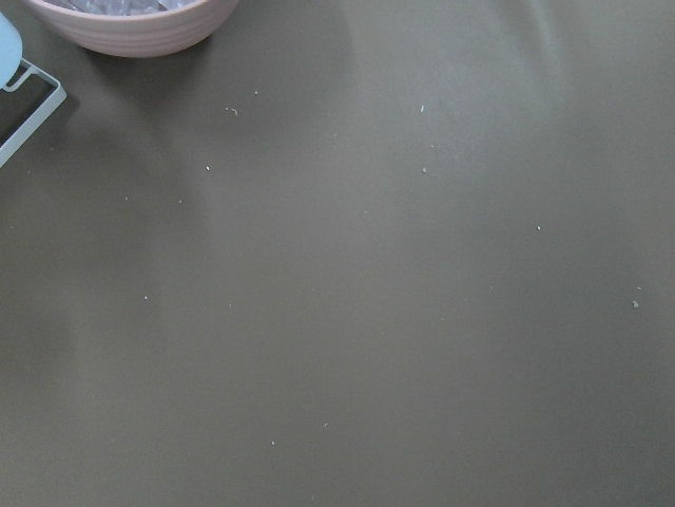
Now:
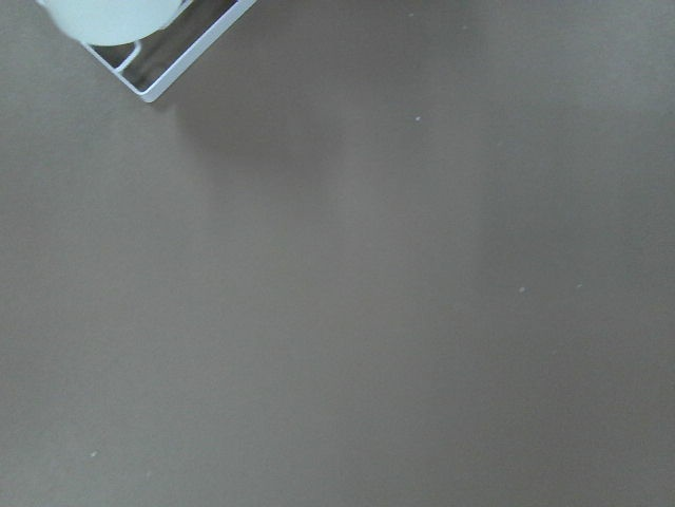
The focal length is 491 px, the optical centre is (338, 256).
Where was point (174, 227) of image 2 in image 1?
out of view
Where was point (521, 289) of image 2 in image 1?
[293, 432]
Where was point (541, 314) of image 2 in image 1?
[316, 451]
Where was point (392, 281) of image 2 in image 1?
[164, 458]
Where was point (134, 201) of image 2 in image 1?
out of view
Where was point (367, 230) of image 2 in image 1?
[130, 412]
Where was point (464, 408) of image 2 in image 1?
out of view
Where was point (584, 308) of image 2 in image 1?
[355, 435]
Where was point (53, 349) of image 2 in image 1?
out of view
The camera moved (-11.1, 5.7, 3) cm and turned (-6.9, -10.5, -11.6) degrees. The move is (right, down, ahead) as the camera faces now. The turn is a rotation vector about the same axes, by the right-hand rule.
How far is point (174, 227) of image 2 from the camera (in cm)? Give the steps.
In image 1: out of view, so can't triangulate
Estimated depth ≈ 32.6 cm
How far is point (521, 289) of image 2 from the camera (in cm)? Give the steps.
In image 1: (293, 432)
Lens distortion: small
With the camera's turn undone = (293, 432) rotated by (6.9, 10.5, 11.6) degrees = (355, 364)
Disparity in x = 355 - 521 = -166 px
Pixels from centre = 355 - 338 = 17 px
Depth = (focal length · move right - pixels from centre · move ahead) / disparity = (491 · (-11.1) - 17 · 3) / (-166) = (-5450.1 - 51) / (-166) = -5501.1 / (-166) = 33.1 cm
